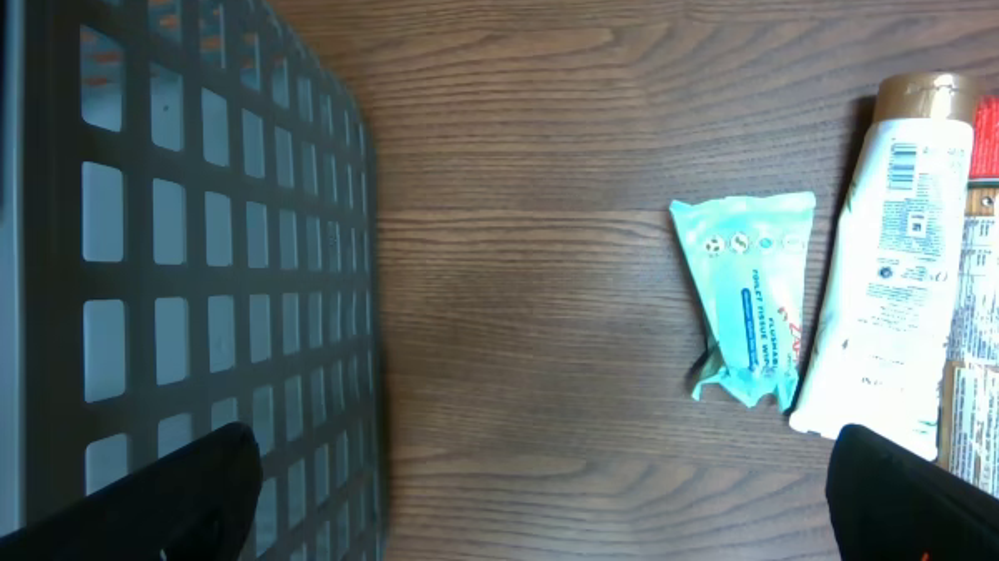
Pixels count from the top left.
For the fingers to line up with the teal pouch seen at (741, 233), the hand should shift 12.1 cm right.
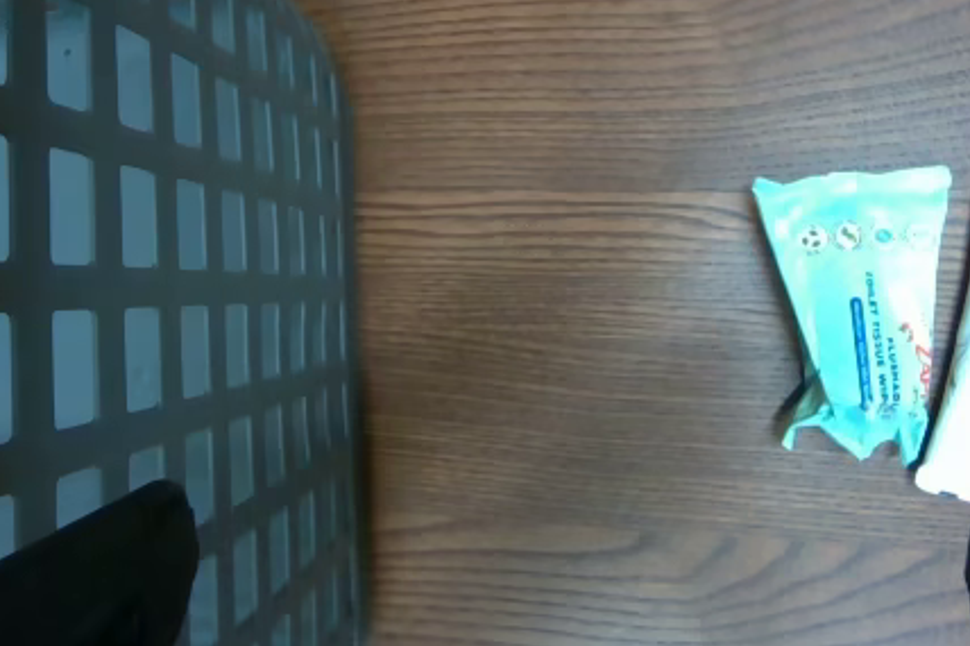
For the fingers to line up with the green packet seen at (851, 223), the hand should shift 12.1 cm right.
